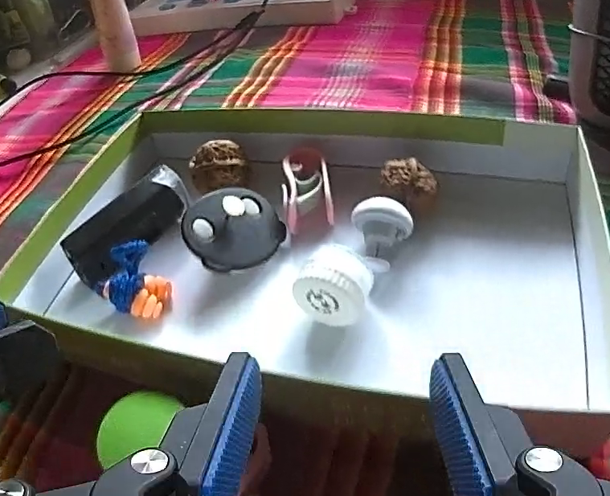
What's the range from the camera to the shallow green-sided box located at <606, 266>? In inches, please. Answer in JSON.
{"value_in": 5.9}
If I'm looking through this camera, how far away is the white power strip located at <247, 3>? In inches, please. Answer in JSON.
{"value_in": 17.2}
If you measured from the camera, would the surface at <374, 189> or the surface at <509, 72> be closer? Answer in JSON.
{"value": "surface at <374, 189>"}
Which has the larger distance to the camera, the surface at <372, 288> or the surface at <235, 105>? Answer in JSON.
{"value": "surface at <235, 105>"}
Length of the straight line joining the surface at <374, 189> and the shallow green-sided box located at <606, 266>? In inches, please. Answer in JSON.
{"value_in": 4.7}
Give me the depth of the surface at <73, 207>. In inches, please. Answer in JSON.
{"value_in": 9.0}
